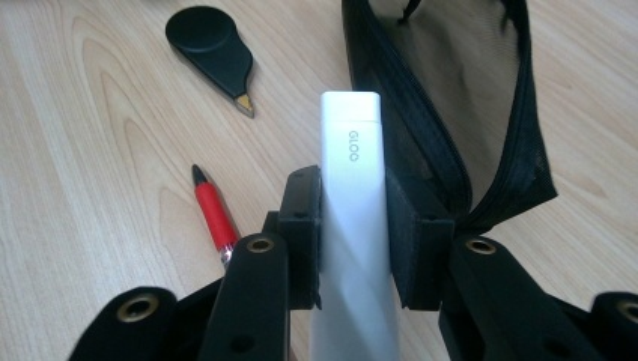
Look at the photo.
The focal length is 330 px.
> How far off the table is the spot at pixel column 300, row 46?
0.0 inches
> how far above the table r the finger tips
2.8 inches
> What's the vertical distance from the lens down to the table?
6.8 inches
